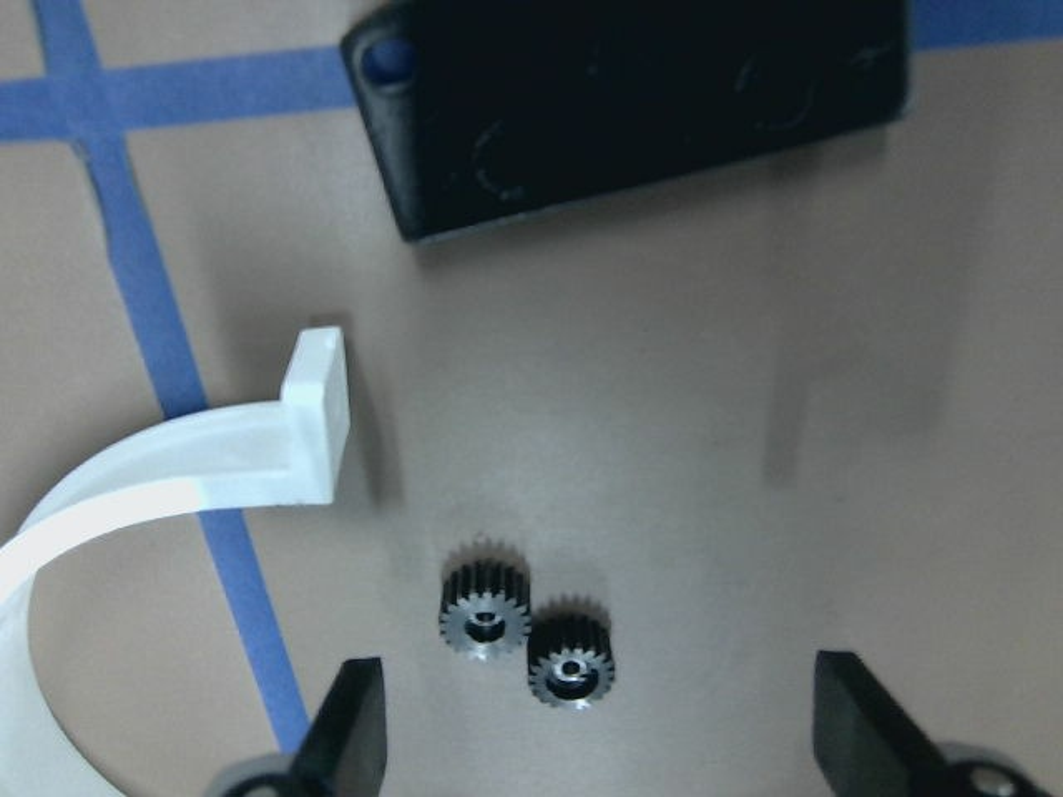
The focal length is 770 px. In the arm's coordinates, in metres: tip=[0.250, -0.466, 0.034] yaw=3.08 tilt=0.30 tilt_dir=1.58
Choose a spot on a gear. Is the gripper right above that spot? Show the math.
Gear: pixel (485, 615)
Going straight down, the gripper lands at: (584, 590)
Gap right in the picture ≈ -0.024 m
Gap up in the picture ≈ -0.001 m
Picture right, in the arm's axes = (cos(yaw), sin(yaw)) = (cos(3.08), sin(3.08)) = (-0.998, 0.062)
Picture up, in the arm's axes = (-sin(yaw), cos(yaw)) = (-0.062, -0.998)
Move = gap right × picture right + gap up × picture up = -0.024 × (-0.998, 0.062) + (-0.001) × (-0.062, -0.998) = (0.024, 0.000) m
Goal = tip + move = (0.250, -0.466) + (0.024, 0.000) = (0.274, -0.466) m
Length of the move = √(0.024² + 0.000²) = 0.024 m
Lined up (within 0.02 m)? 0.024 ≥ 0.02, so no
